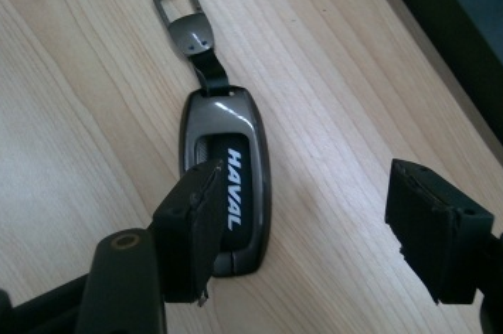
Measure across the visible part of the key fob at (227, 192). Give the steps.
True size ~ 8.3 cm
Endpoints: (216, 97), (238, 275)
Size in pixels = sqrt((238 - 216)**2 + (275 - 97)**2) = 179 px
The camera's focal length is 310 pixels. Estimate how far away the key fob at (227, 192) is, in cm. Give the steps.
Depth = focal length * true size / size in pixels = 310 * 8.3 / 179 = 14.4 cm
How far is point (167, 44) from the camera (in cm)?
15.9
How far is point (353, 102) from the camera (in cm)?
16.6
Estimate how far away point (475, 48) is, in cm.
15.1
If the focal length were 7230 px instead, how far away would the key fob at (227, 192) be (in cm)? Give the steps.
Depth = focal length * true size / size in pixels = 7230 * 8.3 / 179 = 335.2 cm
